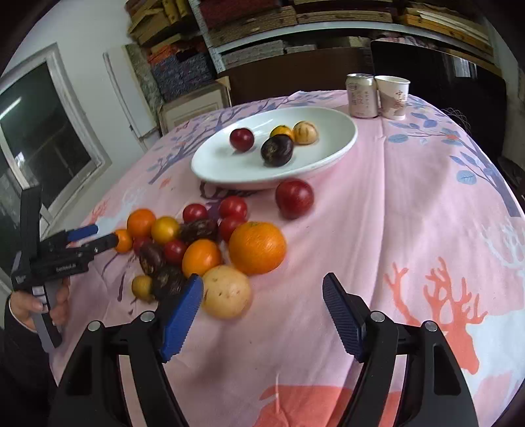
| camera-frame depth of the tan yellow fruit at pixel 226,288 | 0.137 m |
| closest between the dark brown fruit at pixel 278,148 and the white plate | the dark brown fruit |
